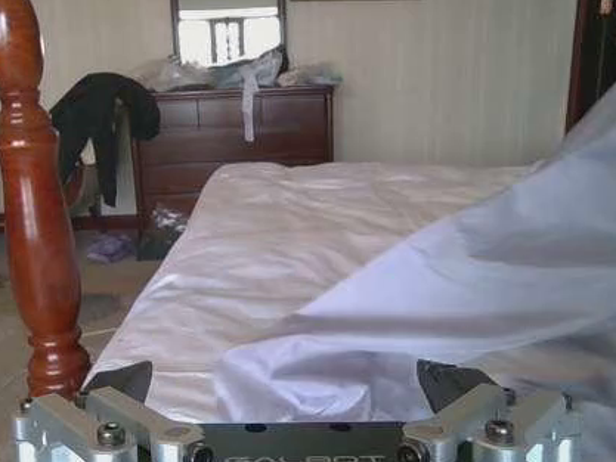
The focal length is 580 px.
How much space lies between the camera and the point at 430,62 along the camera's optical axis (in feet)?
12.50

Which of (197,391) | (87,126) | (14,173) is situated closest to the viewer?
(197,391)

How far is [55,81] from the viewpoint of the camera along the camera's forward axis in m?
3.63

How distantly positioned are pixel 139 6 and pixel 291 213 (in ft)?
9.50

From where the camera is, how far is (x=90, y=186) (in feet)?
10.18

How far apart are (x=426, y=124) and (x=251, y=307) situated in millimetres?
3409

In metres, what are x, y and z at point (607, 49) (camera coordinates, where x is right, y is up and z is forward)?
(1.819, 1.106, 3.716)

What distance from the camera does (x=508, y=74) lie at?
3869 mm

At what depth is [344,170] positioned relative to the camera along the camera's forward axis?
1.82 m

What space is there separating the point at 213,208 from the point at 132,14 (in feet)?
9.15

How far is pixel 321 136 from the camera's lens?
132.63 inches

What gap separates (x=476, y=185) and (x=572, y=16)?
285.9cm

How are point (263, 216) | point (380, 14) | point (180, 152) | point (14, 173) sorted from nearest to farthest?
1. point (14, 173)
2. point (263, 216)
3. point (180, 152)
4. point (380, 14)

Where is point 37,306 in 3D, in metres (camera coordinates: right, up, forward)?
(-0.390, -0.109, 0.805)

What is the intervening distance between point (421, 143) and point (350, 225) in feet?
9.74

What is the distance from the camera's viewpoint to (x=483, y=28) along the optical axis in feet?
12.43

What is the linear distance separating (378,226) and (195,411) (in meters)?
0.67

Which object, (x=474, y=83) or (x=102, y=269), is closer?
(x=102, y=269)

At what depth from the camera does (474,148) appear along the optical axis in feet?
13.01

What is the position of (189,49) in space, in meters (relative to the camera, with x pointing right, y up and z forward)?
(-0.741, 1.137, 3.601)

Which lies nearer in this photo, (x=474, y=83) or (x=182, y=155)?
(x=182, y=155)

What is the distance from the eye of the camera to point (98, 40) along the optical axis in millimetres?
3595
